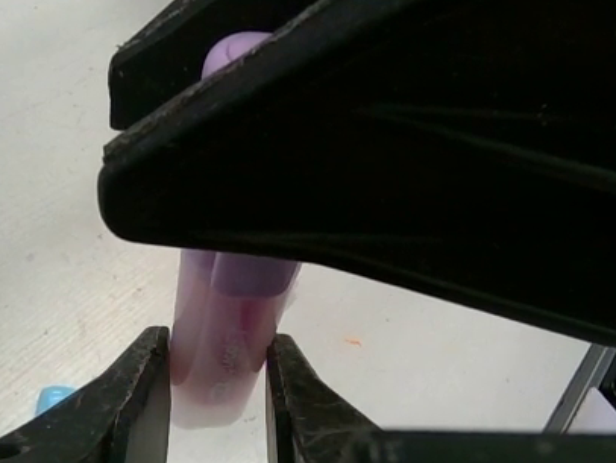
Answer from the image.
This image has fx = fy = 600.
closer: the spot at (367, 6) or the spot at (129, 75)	The spot at (367, 6).
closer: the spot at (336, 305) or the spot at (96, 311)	The spot at (96, 311).
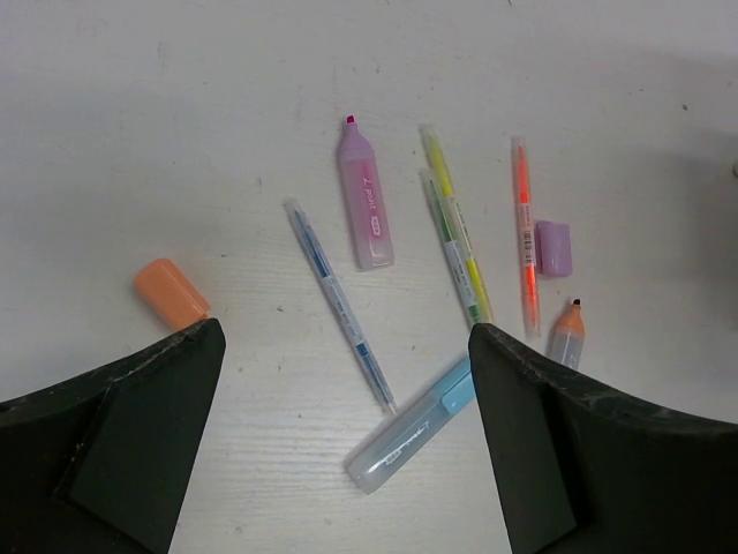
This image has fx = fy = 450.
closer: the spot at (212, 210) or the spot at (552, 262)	The spot at (212, 210).
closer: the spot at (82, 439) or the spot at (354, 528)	The spot at (82, 439).
